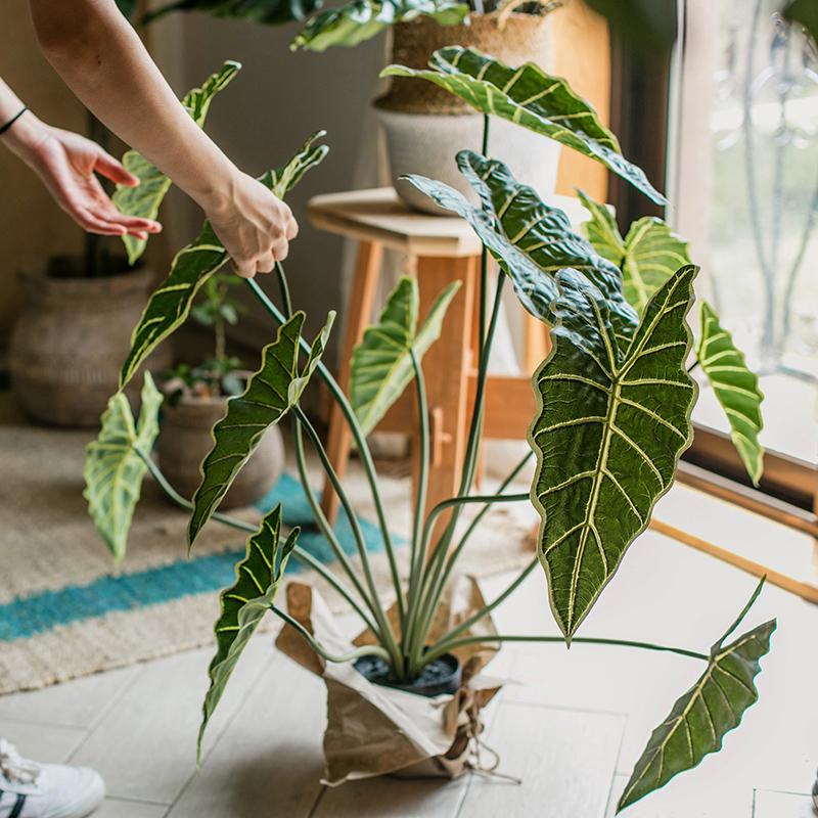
**Question:** How long is the black plastic pot at pixel (423, 683), measured along its longest visible side?
**Answer:** Approx. 0.14 m

**Question:** How long is the large green leaf at pixel (605, 436), measured along its longest visible side?
**Answer:** Approx. 0.36 m

**Question:** Does the large green leaf at pixel (605, 436) measure less than 0.06 m from side to side?
**Answer:** No

**Question:** Can I get the width of the green stem at pixel (357, 441)?
**Answer:** Approx. 0.01 m

**Question:** Q: distance between the black plastic pot at pixel (423, 683) and the large green leaf at pixel (605, 436)?
**Answer:** Approx. 0.70 m

**Question:** When you look at this picture and think about how far things are from the camera, which would you say is nearer, the large green leaf at pixel (605, 436) or the black plastic pot at pixel (423, 683)?
**Answer:** The large green leaf

**Question:** Quick one: depth of the green stem at pixel (357, 441)?
**Answer:** Approx. 2.18 m

